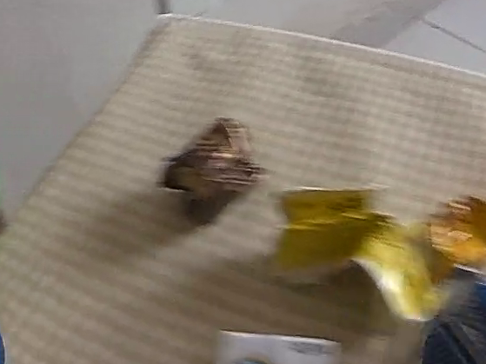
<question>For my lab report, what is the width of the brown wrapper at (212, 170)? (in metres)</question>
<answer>0.055 metres</answer>
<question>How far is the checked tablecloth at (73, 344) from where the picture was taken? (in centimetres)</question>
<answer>28.9 centimetres</answer>
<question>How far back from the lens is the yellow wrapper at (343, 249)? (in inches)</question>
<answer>10.5 inches</answer>
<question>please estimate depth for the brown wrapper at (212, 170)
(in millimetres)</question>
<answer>310 millimetres</answer>
